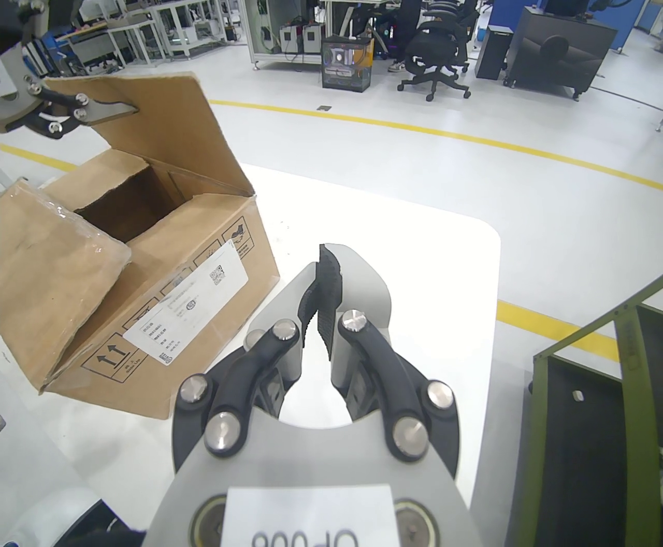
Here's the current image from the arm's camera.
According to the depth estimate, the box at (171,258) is 0.23 meters from the camera.
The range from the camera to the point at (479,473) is 0.67 meters.
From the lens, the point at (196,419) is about 0.06 meters away.
